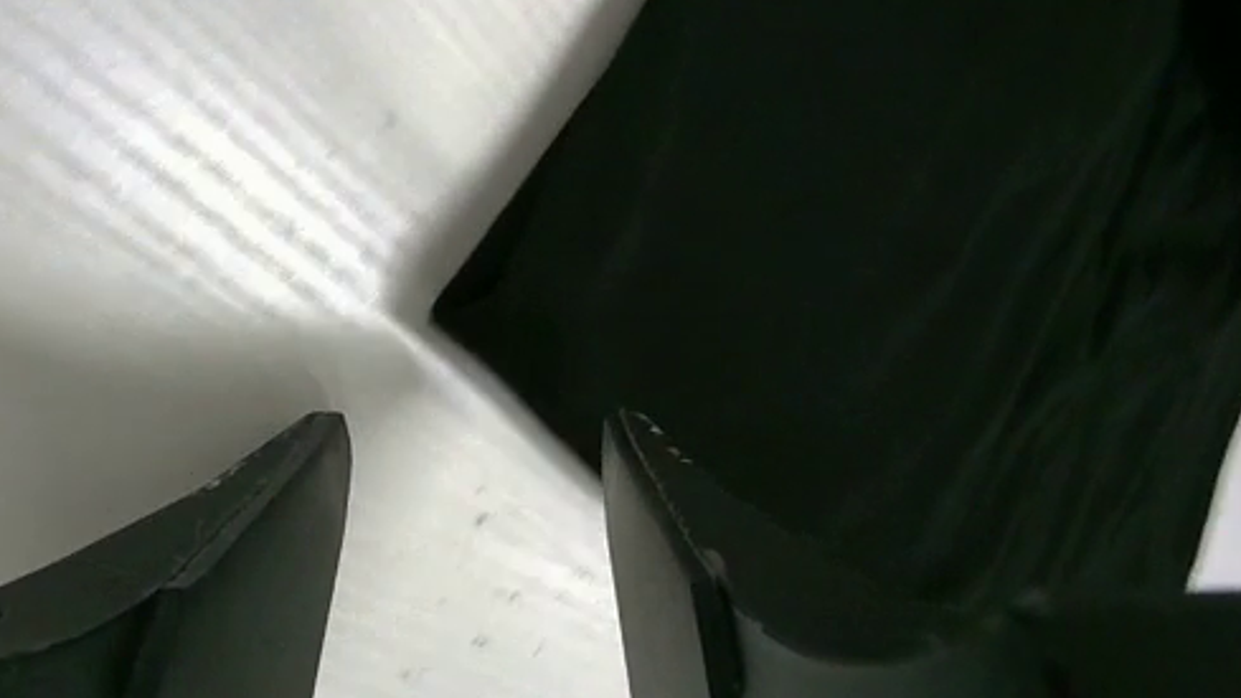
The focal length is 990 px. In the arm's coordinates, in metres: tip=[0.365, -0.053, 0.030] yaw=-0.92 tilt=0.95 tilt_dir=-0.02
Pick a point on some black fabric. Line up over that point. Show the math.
Black fabric: at (927, 209)
Where the gripper would land: (403, 413)
Offset right in the picture ≈ 0.155 m
Offset up in the picture ≈ 0.025 m
Picture right, in the arm's axes = (cos(yaw), sin(yaw)) = (cos(-0.92), sin(-0.92)) = (0.606, -0.796)
Picture up, in the arm's axes = (-sin(yaw), cos(yaw)) = (0.796, 0.606)
Move = offset right × picture right + offset up × picture up = 0.155 × (0.606, -0.796) + 0.025 × (0.796, 0.606) = (0.114, -0.108) m
Target = tip + move = (0.365, -0.053) + (0.114, -0.108) = (0.479, -0.161) m
Distance to move = √(0.114² + (-0.108)²) = 0.157 m
Lined up already (within 0.02 m)? 0.157 ≥ 0.02, so no
